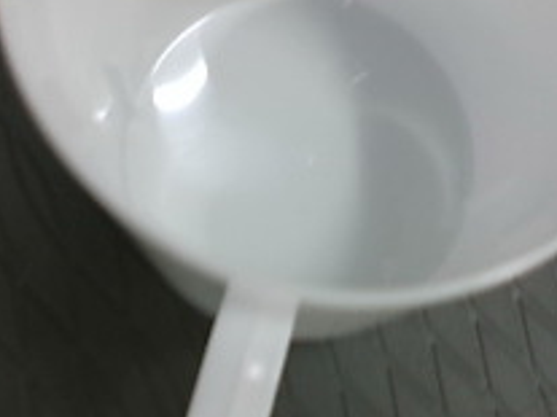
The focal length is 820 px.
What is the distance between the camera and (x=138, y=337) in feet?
0.507

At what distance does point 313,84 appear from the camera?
15.9 cm

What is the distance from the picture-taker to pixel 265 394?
8.2 cm

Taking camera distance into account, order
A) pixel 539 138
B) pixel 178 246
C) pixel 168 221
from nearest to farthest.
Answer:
pixel 178 246, pixel 539 138, pixel 168 221

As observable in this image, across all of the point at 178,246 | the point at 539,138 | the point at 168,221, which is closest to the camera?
the point at 178,246

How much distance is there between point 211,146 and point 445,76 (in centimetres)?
4.6

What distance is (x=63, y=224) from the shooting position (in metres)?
0.160

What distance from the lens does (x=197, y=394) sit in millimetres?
81

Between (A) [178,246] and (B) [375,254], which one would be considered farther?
(B) [375,254]

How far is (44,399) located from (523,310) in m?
0.092

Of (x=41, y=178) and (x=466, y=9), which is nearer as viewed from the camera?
(x=466, y=9)

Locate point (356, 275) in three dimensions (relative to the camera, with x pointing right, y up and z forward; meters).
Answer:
(0.014, -0.012, 0.151)

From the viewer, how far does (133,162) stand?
148mm

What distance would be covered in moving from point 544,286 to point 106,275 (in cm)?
8.5

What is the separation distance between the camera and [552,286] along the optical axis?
0.527 feet

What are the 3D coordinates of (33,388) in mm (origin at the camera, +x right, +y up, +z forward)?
(-44, -33, 151)

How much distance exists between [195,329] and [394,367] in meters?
0.038

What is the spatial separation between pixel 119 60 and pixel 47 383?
6.0cm

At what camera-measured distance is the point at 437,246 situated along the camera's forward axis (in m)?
0.151

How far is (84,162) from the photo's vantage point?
0.260 feet

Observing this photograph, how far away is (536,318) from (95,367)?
8.5cm

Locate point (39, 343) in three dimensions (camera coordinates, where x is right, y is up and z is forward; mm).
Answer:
(-44, -25, 153)
